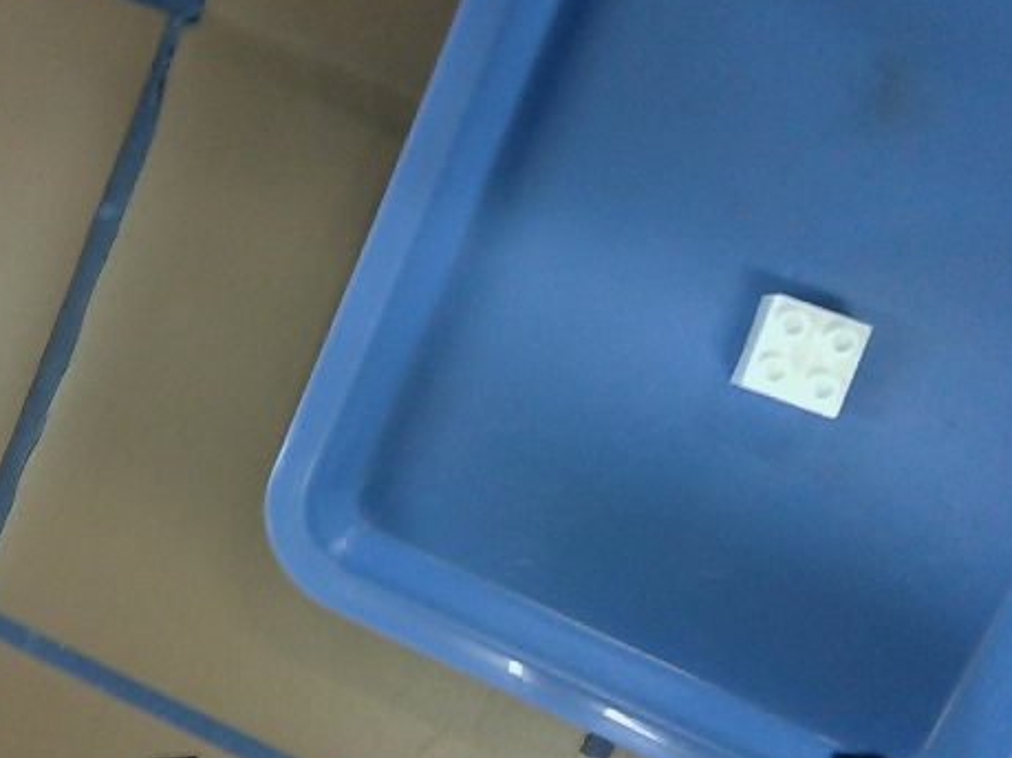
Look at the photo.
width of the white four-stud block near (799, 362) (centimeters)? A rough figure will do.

My estimate is 4 centimeters.

